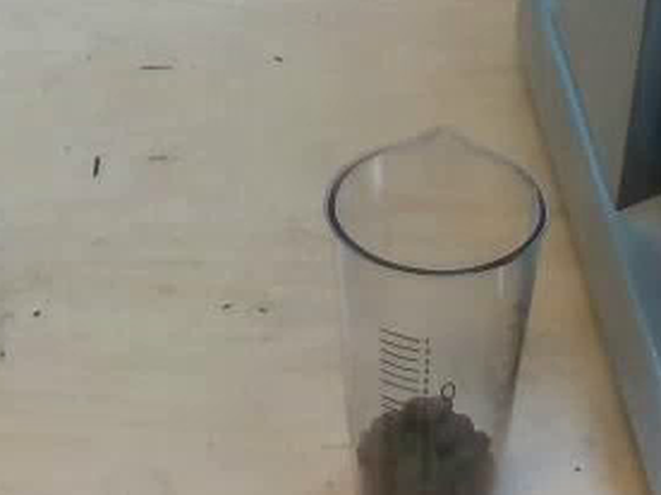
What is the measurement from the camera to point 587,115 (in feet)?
1.584

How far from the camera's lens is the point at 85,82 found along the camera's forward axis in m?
0.599

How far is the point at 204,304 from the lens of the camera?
49.2cm

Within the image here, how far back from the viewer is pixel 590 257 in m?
0.474

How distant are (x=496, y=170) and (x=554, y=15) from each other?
0.579ft

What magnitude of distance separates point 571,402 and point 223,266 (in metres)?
0.132

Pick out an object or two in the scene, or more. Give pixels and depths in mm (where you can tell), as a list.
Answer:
- measuring glass (437,383)
- beans (427,481): 379 mm

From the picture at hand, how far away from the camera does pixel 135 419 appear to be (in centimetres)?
45.1

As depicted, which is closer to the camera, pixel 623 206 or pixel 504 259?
pixel 504 259

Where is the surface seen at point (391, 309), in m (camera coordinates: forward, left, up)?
(0.337, -0.014, -0.014)

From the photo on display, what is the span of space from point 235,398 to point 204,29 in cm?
22.2

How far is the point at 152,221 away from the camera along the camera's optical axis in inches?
20.79

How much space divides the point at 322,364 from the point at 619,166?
114mm

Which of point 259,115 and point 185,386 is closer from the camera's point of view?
point 185,386

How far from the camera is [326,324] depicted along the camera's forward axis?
0.484m

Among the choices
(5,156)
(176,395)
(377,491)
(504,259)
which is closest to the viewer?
(504,259)

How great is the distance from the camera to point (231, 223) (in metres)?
0.527

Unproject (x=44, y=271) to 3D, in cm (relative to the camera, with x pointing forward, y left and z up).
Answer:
(50.7, 9.7, -0.9)
